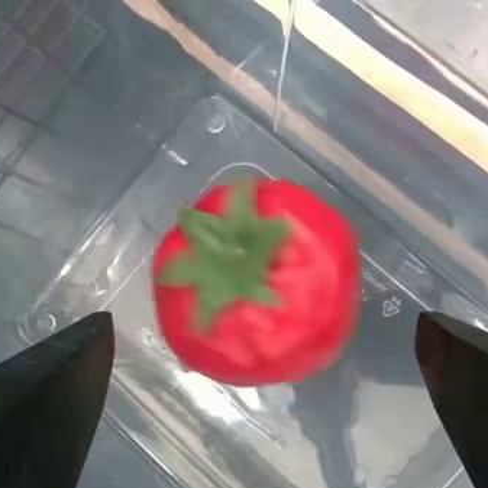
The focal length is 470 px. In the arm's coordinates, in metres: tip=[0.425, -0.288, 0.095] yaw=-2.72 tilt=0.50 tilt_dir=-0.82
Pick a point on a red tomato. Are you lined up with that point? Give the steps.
Red tomato: at (257, 283)
Going straight down, the gripper lands at: (284, 333)
Offset right in the picture ≈ -0.007 m
Offset up in the picture ≈ 0.014 m
Picture right, in the arm's axes = (cos(yaw), sin(yaw)) = (cos(-2.72), sin(-2.72)) = (-0.912, -0.409)
Picture up, in the arm's axes = (-sin(yaw), cos(yaw)) = (0.409, -0.912)
Move = offset right × picture right + offset up × picture up = -0.007 × (-0.912, -0.409) + 0.014 × (0.409, -0.912) = (0.012, -0.010) m
New position = tip + move = (0.425, -0.288) + (0.012, -0.010) = (0.437, -0.298) m
Distance to move = √(0.012² + (-0.010)²) = 0.016 m
Lined up (within 0.02 m)? 0.016 < 0.02, so yes
